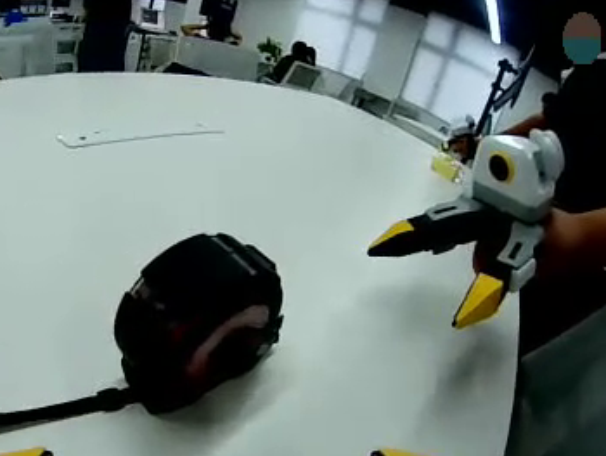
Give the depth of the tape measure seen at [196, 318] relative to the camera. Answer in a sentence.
The camera sees the tape measure seen at [196, 318] at a depth of 14.2 cm.

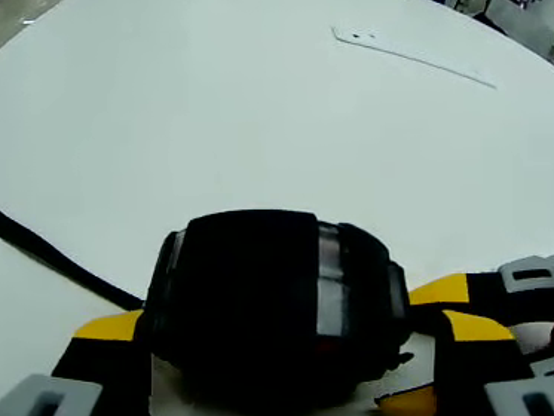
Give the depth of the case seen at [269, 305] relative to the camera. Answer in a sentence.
The camera sees the case seen at [269, 305] at a depth of 6.7 cm.

